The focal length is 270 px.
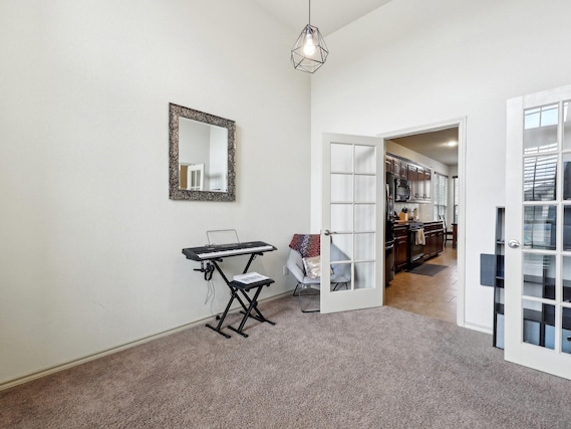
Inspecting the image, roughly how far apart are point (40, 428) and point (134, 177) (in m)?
1.75

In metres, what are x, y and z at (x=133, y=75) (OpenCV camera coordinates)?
(-1.33, -1.21, 2.38)

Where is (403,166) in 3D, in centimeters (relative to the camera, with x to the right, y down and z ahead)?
(256, -104, 583)

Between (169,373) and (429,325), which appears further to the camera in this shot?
(429,325)

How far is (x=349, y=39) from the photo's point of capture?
12.0 feet

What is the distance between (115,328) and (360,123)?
3481 mm

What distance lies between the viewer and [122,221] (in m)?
2.34

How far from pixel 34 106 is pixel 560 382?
13.6ft

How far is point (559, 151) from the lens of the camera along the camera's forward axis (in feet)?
6.37

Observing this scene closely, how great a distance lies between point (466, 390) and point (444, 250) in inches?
275

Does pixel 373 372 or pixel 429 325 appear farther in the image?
pixel 429 325

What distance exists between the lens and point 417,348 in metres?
2.33

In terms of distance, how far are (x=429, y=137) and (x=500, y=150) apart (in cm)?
321

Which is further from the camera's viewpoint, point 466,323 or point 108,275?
point 466,323

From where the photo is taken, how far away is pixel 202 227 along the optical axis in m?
2.87

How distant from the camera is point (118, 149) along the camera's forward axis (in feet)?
7.55

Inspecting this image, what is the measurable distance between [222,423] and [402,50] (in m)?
3.89

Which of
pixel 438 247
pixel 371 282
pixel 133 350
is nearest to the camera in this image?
pixel 133 350

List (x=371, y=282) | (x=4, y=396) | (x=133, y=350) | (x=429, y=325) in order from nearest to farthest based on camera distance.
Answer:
1. (x=4, y=396)
2. (x=133, y=350)
3. (x=429, y=325)
4. (x=371, y=282)

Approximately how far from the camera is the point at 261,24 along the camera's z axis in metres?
3.39

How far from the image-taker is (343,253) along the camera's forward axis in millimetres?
3408

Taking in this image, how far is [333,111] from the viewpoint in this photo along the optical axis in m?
3.84

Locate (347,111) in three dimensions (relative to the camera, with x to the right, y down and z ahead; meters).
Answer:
(0.85, -1.41, 3.68)
